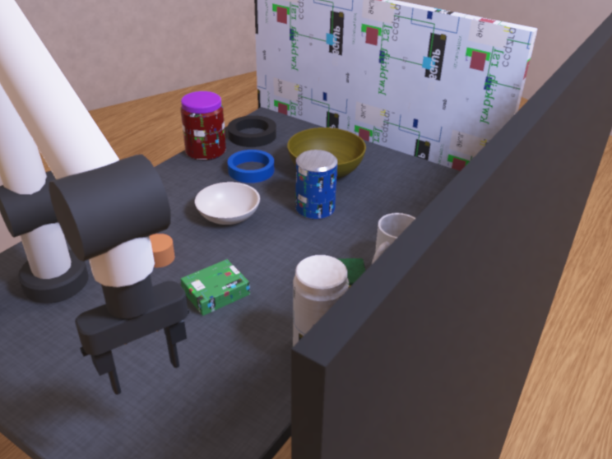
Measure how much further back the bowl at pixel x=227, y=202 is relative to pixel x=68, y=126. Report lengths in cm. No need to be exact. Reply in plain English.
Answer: Depth difference is 60cm.
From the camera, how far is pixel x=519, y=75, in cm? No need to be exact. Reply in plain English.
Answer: It's 111cm away.
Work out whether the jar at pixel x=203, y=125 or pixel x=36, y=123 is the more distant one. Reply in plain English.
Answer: The jar at pixel x=203, y=125 is the more distant one.
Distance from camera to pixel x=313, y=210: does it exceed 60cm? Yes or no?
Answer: yes
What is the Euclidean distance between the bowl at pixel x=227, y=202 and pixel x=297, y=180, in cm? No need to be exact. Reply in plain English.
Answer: About 15cm.
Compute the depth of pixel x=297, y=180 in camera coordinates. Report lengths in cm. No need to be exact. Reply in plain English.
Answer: 110cm.
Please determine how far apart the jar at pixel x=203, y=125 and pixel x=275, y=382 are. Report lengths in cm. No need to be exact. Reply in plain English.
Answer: They're about 61cm apart.
